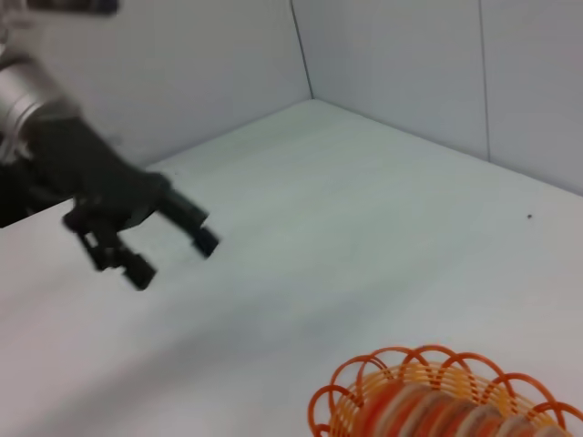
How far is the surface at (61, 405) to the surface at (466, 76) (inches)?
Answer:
21.1 inches
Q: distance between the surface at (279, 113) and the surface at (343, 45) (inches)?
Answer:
8.0 inches
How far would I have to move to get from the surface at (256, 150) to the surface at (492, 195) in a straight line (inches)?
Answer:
15.8 inches
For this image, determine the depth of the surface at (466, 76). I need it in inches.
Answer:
24.8 inches
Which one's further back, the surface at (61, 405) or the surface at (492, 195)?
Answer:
The surface at (492, 195)
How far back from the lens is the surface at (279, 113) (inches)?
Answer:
39.6 inches
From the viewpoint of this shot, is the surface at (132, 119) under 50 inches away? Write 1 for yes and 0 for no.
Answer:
1
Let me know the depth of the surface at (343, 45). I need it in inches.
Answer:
33.3 inches
